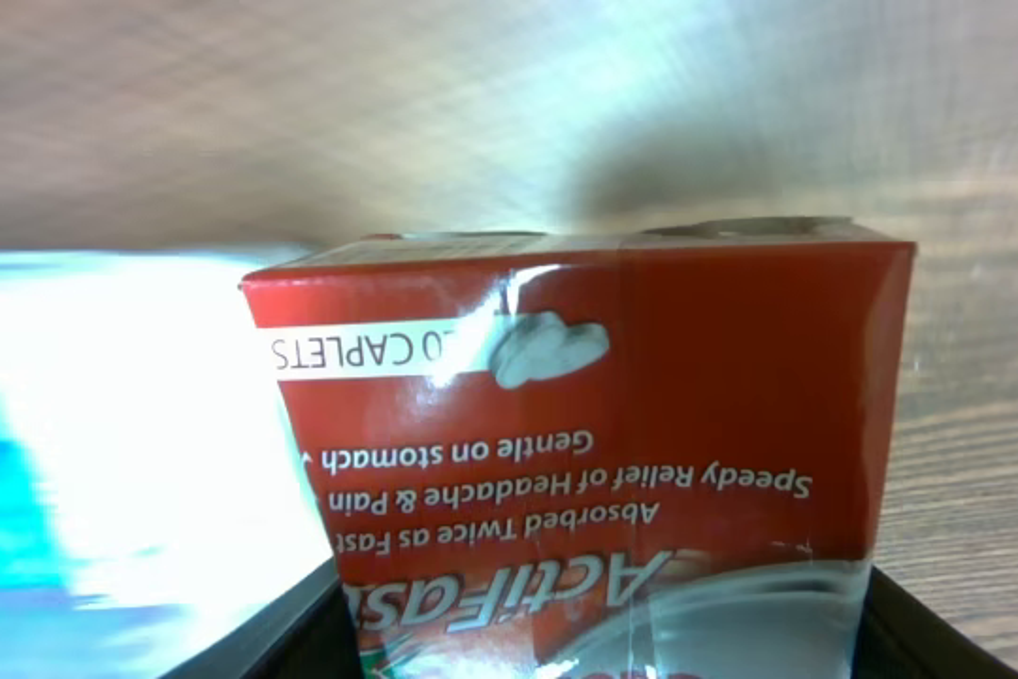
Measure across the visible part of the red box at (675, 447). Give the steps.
True size ≈ 5.6 cm
Opposite edges: (298, 447), (888, 447)
Size in pixels = 888 − 298 = 590 px
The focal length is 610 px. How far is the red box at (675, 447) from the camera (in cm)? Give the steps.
Distance = focal length × true size / size in pixels = 610 × 5.6 / 590 = 5.8 cm
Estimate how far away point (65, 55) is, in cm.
19.4
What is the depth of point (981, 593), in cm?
21.8
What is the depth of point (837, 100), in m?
0.175
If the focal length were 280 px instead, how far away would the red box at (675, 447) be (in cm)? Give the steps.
Distance = focal length × true size / size in pixels = 280 × 5.6 / 590 = 2.7 cm
